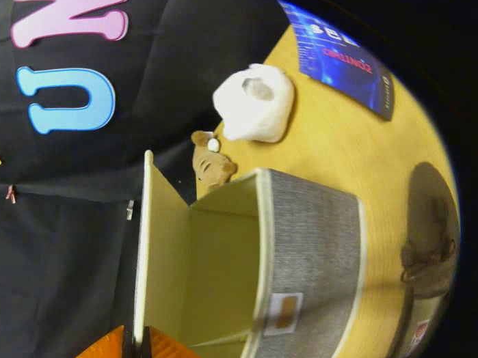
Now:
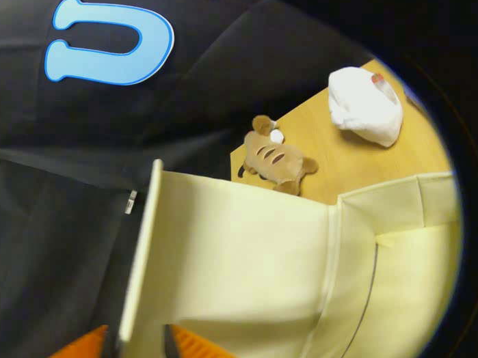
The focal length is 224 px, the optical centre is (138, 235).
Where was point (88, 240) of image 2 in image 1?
[103, 245]
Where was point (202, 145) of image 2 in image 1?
[176, 153]
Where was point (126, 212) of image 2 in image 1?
[128, 218]
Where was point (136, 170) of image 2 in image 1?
[129, 184]
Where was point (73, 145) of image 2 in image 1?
[75, 174]
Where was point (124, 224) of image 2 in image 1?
[128, 229]
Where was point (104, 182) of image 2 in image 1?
[106, 197]
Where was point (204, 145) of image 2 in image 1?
[177, 152]
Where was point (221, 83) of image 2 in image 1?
[162, 110]
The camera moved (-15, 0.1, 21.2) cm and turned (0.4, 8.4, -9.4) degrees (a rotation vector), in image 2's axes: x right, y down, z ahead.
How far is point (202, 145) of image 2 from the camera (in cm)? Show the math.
In image 1: (176, 153)
Lens distortion: too large to triangulate
Depth ≈ 68.6 cm
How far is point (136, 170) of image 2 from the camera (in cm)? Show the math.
In image 1: (129, 184)
Lens distortion: too large to triangulate
Depth ≈ 88.1 cm
